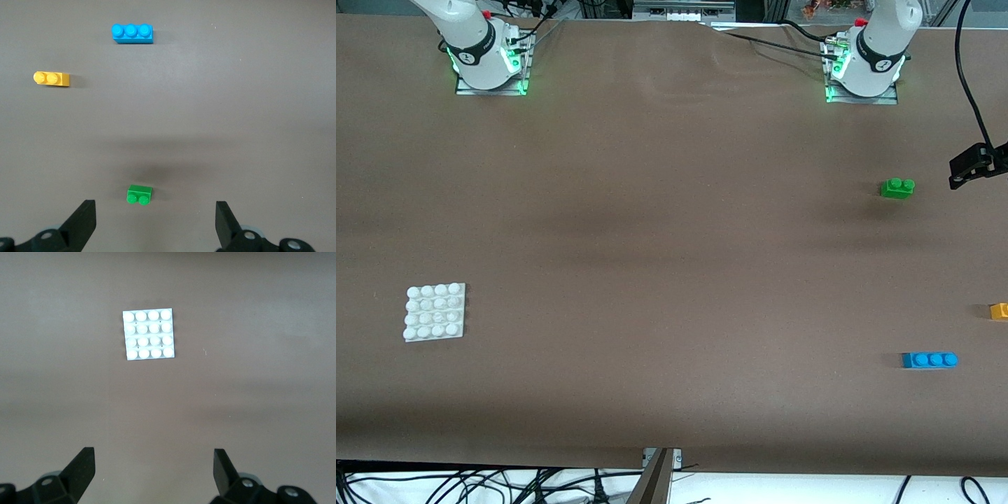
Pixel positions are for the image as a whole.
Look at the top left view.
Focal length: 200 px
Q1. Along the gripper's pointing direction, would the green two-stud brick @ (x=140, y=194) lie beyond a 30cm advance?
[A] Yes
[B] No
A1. [A] Yes

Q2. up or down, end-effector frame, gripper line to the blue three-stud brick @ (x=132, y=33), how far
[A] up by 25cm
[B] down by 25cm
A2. [A] up by 25cm

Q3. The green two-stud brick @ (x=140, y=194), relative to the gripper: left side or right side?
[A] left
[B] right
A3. [A] left

